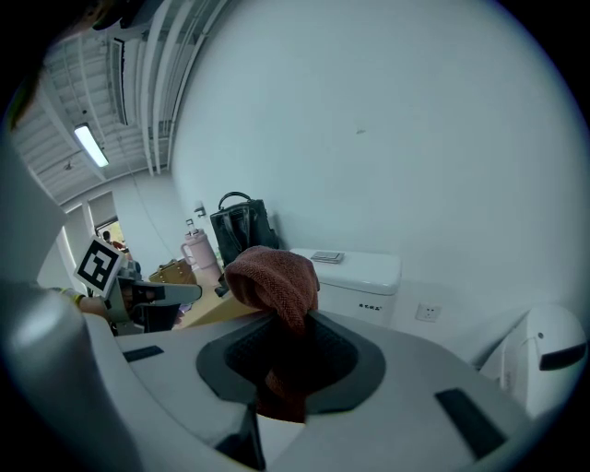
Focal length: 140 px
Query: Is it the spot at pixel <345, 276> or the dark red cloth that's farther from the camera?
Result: I'd go with the spot at pixel <345, 276>.
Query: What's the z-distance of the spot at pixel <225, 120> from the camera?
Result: Looks like 664 mm.
